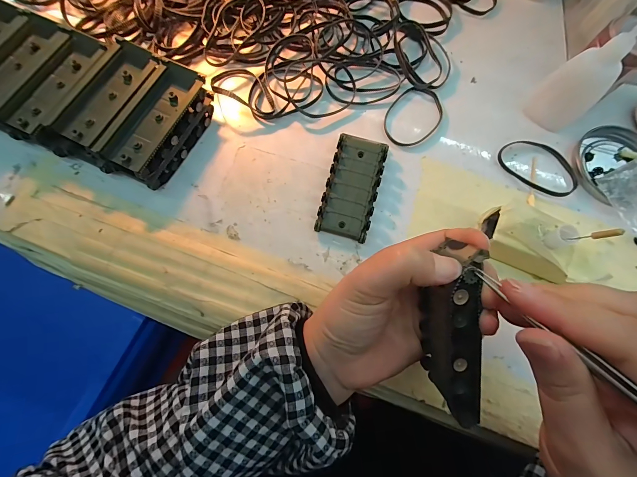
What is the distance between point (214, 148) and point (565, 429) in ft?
0.957

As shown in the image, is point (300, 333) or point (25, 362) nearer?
point (300, 333)

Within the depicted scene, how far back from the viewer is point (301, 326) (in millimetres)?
195

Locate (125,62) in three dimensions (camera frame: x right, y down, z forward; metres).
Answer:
(-0.166, -0.152, 0.263)

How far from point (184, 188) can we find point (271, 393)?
0.592 ft

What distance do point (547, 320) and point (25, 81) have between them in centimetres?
40.0

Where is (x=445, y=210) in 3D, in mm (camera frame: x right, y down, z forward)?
(110, -24, 263)

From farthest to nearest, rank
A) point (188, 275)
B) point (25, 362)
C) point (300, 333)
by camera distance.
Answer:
1. point (25, 362)
2. point (188, 275)
3. point (300, 333)

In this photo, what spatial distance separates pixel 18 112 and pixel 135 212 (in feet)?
0.402

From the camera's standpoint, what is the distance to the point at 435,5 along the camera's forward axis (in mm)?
329

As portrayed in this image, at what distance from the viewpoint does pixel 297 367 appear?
0.551 feet

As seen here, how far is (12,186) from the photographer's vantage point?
25.6 centimetres

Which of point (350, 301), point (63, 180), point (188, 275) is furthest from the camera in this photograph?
point (63, 180)

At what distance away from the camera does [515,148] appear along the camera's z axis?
28.1 centimetres

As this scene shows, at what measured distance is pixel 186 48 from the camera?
0.959 feet

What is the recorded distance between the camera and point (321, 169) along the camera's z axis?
270 millimetres

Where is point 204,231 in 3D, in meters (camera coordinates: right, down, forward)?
(-0.093, -0.006, 0.249)

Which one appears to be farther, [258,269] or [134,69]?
[134,69]

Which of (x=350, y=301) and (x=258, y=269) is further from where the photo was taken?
(x=258, y=269)

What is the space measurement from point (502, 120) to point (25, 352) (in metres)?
1.143

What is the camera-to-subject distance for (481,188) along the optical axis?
0.270m

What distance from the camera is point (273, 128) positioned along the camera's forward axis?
282 millimetres

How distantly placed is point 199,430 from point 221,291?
0.299 ft
